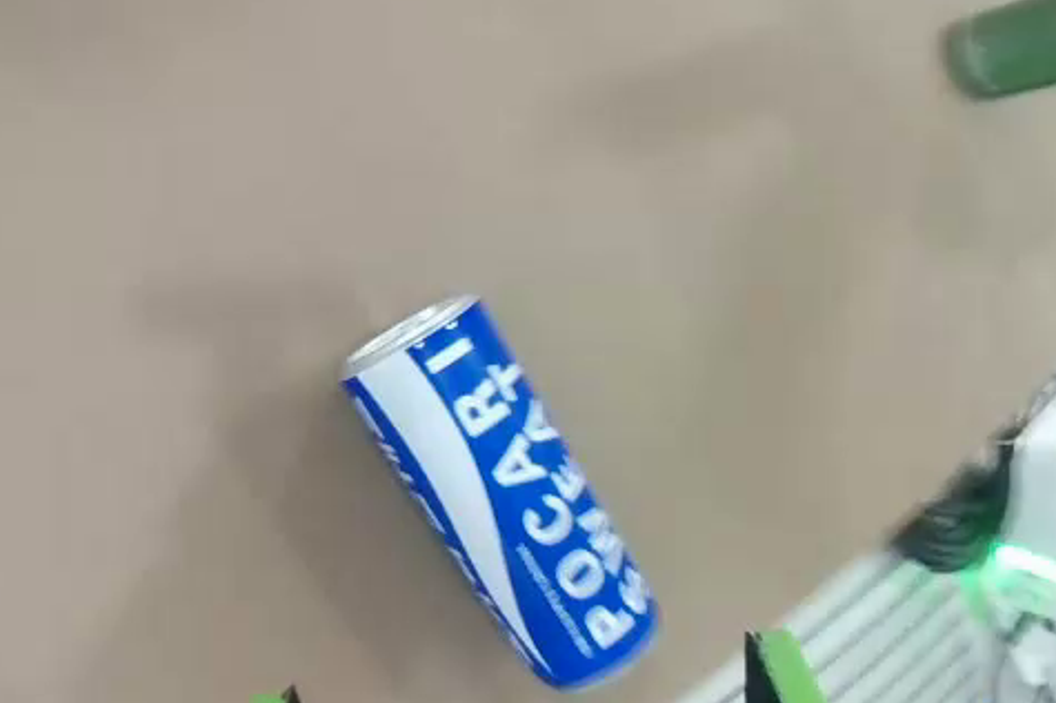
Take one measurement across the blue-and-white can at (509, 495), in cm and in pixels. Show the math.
True span ≈ 4.9 cm
Edges: (442, 538), (572, 456)
Apparent span = √((572 − 442)² + (538 − 456)²) = 154 px
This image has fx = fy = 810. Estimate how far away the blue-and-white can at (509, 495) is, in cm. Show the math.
Depth = focal length × true span ÷ apparent span = 810 × 4.9 ÷ 154 = 25.8 cm
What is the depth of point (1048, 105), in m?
0.471
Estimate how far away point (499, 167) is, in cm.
29.2
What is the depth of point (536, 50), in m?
0.296
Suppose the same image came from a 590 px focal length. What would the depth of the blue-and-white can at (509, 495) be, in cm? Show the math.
Depth = focal length × true span ÷ apparent span = 590 × 4.9 ÷ 154 = 18.8 cm
